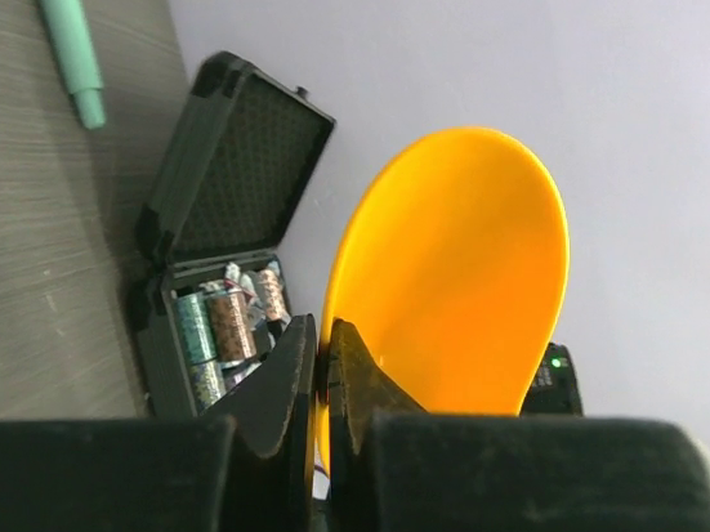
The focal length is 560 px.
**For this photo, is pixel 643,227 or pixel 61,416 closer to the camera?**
pixel 61,416

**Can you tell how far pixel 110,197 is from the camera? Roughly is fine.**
roughly 56 cm

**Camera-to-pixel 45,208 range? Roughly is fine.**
roughly 46 cm

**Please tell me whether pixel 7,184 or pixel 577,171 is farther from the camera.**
pixel 577,171

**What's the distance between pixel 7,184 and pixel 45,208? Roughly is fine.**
roughly 4 cm

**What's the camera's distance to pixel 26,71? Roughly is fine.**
roughly 47 cm

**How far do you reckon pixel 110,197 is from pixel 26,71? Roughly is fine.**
roughly 14 cm

